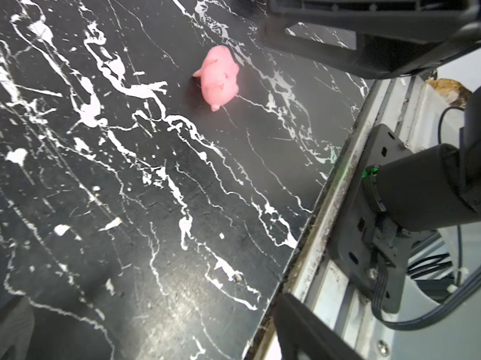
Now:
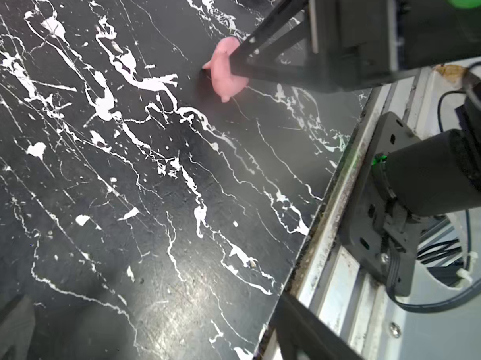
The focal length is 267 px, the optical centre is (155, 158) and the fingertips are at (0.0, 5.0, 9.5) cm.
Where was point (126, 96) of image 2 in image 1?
[113, 103]
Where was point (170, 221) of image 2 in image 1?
[154, 232]
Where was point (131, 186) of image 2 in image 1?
[114, 196]
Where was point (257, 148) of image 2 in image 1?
[247, 158]
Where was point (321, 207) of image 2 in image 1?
[310, 219]
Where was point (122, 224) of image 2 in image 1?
[103, 234]
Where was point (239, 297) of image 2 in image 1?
[222, 313]
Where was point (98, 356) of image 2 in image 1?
out of view
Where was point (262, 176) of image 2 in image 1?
[250, 187]
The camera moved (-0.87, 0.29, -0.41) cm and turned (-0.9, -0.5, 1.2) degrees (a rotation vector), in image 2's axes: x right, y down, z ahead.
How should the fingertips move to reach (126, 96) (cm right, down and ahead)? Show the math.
Match in image 1: (113, 103)
Lens distortion: small
With the camera's turn undone = (113, 103) rotated by (0.9, 0.5, -1.2) degrees = (114, 100)
Shift in x = 114 - 126 = -12 px
Pixels from centre = 114 - 155 = -41 px
Depth = (focal length * move right - pixels from centre * move ahead) / shift = (267 * (-0.87) - (-41) * (-0.41)) / (-12) = (-232.29 - 16.81) / (-12) = -249.1 / (-12) = 20.8 cm
Right of the camera ≈ -2.2 cm
Down from the camera ≈ -4.5 cm
From the fingertips = (right, down, depth) - fingertips = (-2.2, -4.5, 20.8) - (0.0, 5.0, 9.5) = (-2.2, -9.5, 11.3) cm
If I closed now, would that point be between the fingertips? no
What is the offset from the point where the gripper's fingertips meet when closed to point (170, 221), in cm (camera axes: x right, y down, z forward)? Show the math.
Match in image 1: (154, 232)
Lens distortion: small
With the camera's turn undone = (154, 232) rotated by (0.9, 0.5, -1.2) degrees = (158, 227)
Shift in x = 158 - 170 = -12 px
Pixels from centre = 158 - 155 = 3 px
Depth = (focal length * move right - pixels from centre * move ahead) / shift = (267 * (-0.87) - 3 * (-0.41)) / (-12) = (-232.29 - (-1.23)) / (-12) = -231.06 / (-12) = 19.3 cm
Right of the camera ≈ 1.1 cm
Down from the camera ≈ 4.3 cm
From the fingertips = (right, down, depth) - fingertips = (1.1, 4.3, 19.3) - (0.0, 5.0, 9.5) = (1.1, -0.7, 9.8) cm
If I closed now, would that point be between the fingertips? no
